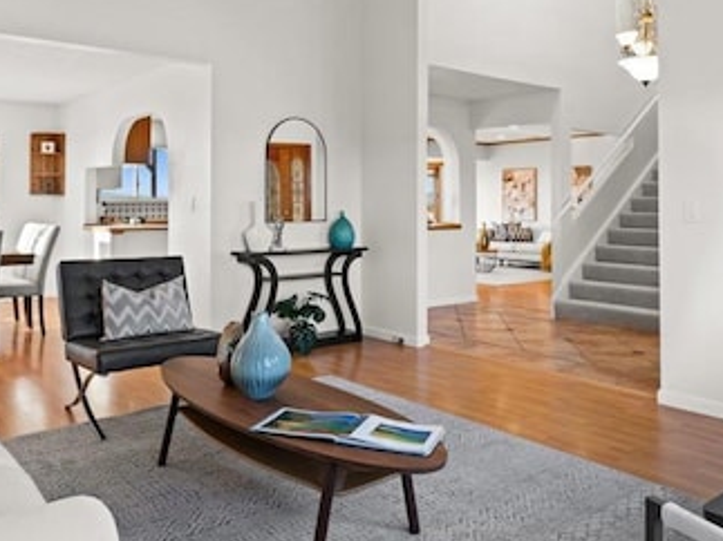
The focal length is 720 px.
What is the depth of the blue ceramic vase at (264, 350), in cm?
273.4
